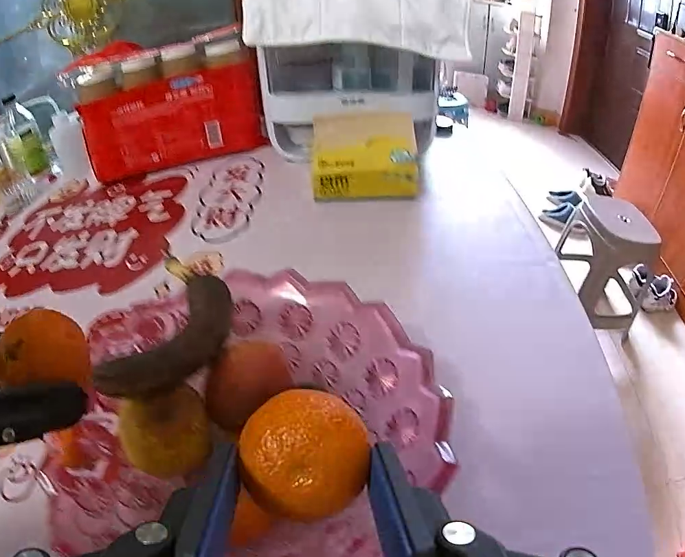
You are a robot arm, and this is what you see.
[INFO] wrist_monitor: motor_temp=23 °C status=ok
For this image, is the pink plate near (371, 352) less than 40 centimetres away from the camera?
yes
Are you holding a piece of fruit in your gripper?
Yes, an orange citrus fruit.
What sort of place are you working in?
I'm at a table inside what looks like a home, with shoes and a stool on the floor nearby.
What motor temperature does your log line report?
The log line reports a motor temperature of 23 °C.
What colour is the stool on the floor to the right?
The stool is grey.
